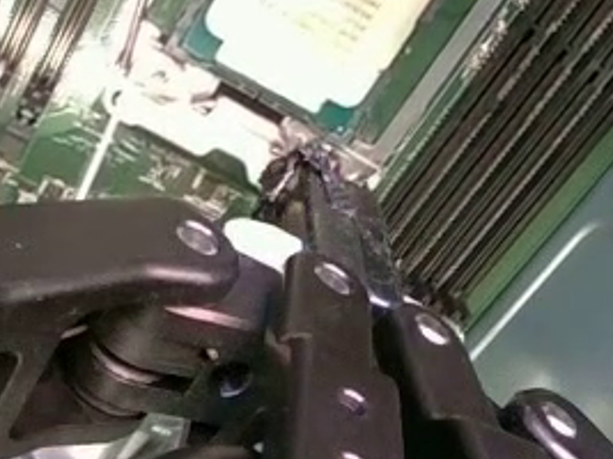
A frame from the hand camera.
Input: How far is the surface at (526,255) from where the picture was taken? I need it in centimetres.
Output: 25.7
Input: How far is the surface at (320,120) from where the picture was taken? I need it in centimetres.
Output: 22.8
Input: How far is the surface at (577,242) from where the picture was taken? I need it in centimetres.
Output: 24.7
